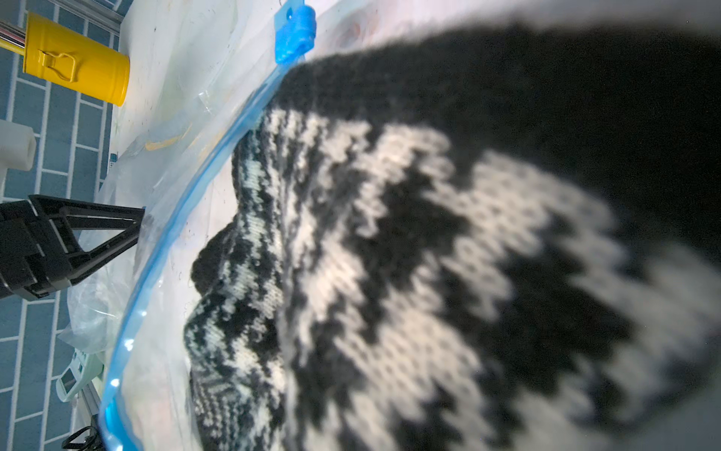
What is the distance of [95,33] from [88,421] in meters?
0.749

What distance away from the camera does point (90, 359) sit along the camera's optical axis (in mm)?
433

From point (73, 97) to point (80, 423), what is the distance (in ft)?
2.078

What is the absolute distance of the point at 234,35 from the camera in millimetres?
234

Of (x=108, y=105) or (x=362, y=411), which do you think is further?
(x=108, y=105)

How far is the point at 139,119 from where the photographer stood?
1.326ft

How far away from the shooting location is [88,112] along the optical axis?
54.6 cm

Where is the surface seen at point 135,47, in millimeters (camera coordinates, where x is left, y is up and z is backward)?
(398, 303, -444)

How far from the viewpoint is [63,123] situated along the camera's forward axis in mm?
521

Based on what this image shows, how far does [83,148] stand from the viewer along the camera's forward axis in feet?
1.781

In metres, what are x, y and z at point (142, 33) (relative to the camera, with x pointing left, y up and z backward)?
(0.369, 0.311, -0.424)

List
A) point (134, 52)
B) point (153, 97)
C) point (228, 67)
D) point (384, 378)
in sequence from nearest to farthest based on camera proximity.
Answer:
point (384, 378)
point (228, 67)
point (153, 97)
point (134, 52)

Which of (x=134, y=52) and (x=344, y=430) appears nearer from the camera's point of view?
(x=344, y=430)

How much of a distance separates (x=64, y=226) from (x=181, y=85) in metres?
0.196

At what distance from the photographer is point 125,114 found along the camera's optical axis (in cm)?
45.4

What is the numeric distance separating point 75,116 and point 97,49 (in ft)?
0.636

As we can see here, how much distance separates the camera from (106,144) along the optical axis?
1.859 ft
